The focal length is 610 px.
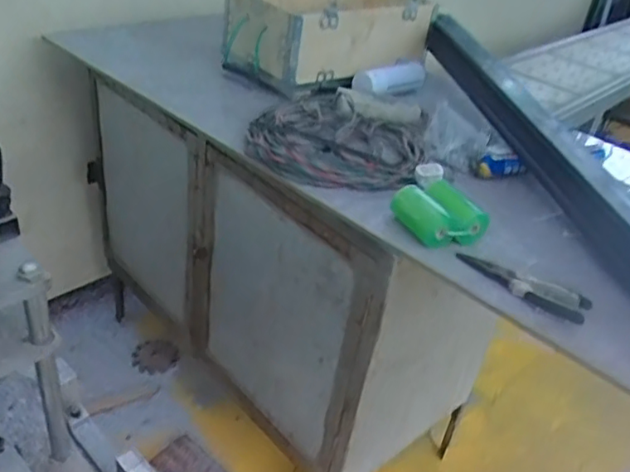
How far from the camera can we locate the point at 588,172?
42.79 inches

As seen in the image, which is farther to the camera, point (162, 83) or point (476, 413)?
point (476, 413)

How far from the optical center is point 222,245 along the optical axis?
4.318ft

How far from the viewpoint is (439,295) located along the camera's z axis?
3.520 feet

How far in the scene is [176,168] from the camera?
4.339 feet

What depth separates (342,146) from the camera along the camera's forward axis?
3.657ft

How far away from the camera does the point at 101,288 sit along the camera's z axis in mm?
2015

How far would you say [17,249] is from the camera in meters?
0.55

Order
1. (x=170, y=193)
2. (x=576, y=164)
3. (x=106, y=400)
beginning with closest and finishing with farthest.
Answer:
(x=576, y=164) < (x=170, y=193) < (x=106, y=400)

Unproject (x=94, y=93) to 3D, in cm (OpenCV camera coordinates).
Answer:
(-53.7, -34.6, 148.1)

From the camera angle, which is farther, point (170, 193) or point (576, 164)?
point (170, 193)

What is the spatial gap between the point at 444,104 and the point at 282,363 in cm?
64.3

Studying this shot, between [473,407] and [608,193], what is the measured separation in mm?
1046

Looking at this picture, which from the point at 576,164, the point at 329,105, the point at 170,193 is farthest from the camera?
the point at 170,193

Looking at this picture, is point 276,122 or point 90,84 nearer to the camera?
point 276,122

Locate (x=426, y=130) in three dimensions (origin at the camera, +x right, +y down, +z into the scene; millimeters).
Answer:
(221, -209, 1205)

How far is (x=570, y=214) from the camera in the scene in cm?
103.3

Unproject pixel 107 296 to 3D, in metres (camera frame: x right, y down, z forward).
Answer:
(-0.686, 0.199, 2.013)

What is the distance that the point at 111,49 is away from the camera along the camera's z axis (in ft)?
4.51

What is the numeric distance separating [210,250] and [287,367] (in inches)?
12.07

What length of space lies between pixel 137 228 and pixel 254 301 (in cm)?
50.9

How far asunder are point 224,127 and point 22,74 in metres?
0.67

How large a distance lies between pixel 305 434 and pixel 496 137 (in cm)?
73.0
